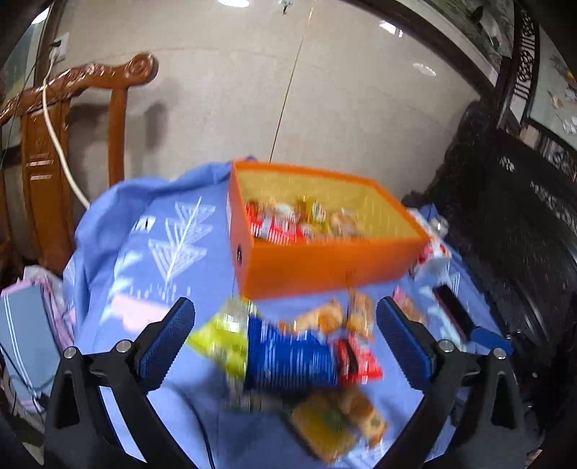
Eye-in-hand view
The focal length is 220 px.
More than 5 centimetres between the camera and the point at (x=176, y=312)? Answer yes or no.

Yes.

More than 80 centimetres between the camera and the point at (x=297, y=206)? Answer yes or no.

No.

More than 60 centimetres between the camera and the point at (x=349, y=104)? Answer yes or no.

No.

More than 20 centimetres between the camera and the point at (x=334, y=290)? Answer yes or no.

Yes.

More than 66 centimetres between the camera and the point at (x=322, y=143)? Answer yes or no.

No.

